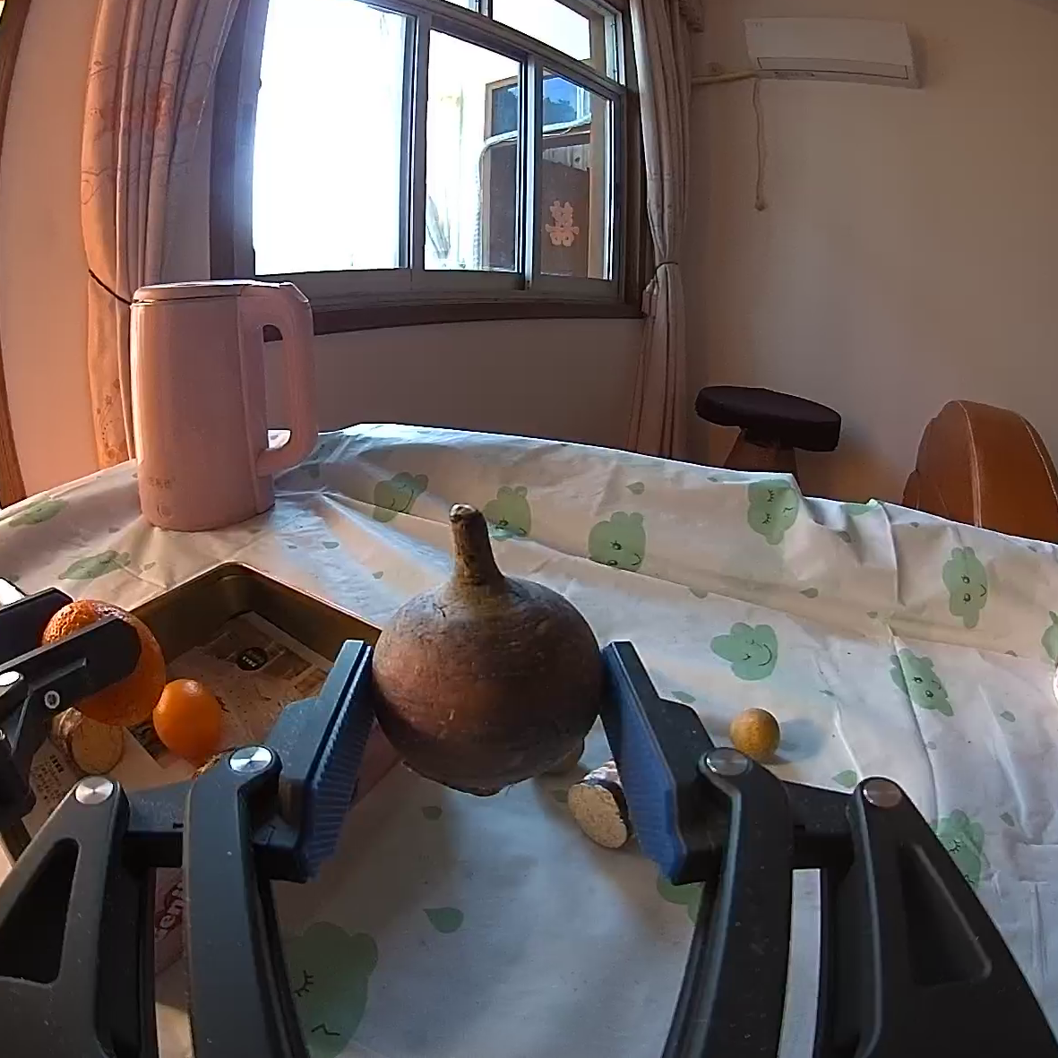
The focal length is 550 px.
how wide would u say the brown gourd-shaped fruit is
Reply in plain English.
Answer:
Side to side, the width of the brown gourd-shaped fruit is about 4.4 cm.
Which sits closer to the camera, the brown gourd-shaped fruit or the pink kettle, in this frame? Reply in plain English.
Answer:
Between the pink kettle and the brown gourd-shaped fruit, the nearer to the camera turns out to be the brown gourd-shaped fruit.
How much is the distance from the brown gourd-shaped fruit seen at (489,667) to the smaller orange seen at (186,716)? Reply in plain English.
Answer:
The segment joining the brown gourd-shaped fruit seen at (489,667) and the smaller orange seen at (186,716) has a length of 18.7 cm.
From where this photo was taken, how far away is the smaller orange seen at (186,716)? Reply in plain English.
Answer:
The smaller orange seen at (186,716) sits 20.9 cm from the camera.
